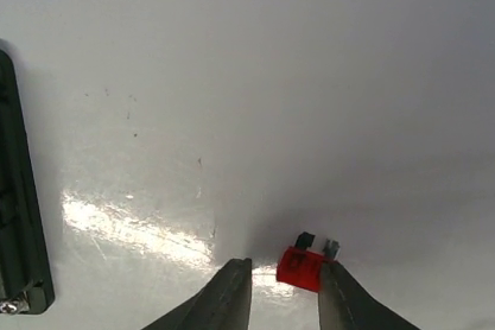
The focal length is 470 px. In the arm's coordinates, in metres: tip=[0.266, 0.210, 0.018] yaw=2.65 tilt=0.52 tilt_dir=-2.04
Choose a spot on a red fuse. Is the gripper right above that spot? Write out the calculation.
Red fuse: at (298, 270)
Going straight down, the gripper lands at: (275, 268)
Gap right in the image ≈ 0.007 m
Gap up in the image ≈ -0.001 m
Image right, in the arm's axes = (cos(yaw), sin(yaw)) = (cos(2.65), sin(2.65)) = (-0.882, 0.472)
Image up, in the arm's axes = (-sin(yaw), cos(yaw)) = (-0.472, -0.882)
Move = gap right · image right + gap up · image up = 0.007 · (-0.882, 0.472) + (-0.001) · (-0.472, -0.882) = (-0.006, 0.004) m
Goal = tip + move = (0.266, 0.210) + (-0.006, 0.004) = (0.260, 0.214) m
Distance to move = √((-0.006)² + 0.004²) = 0.007 m
Lined up (within 0.02 m)? 0.007 < 0.02, so yes
